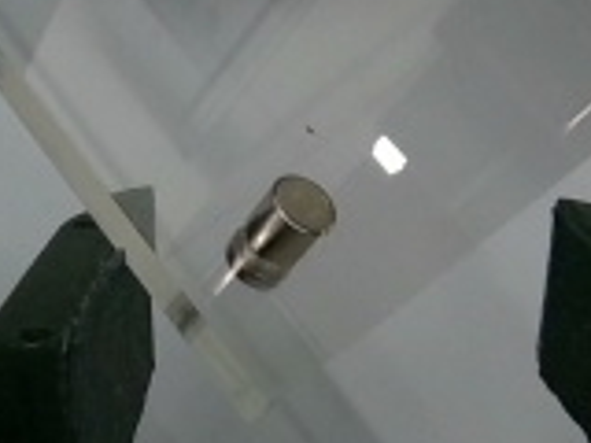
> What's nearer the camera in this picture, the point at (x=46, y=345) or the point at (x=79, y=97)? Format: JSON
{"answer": "point at (x=46, y=345)"}
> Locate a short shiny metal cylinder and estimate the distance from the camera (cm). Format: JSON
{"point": [278, 234], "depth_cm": 13.4}
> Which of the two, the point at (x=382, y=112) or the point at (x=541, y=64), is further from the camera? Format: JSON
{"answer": "point at (x=541, y=64)"}
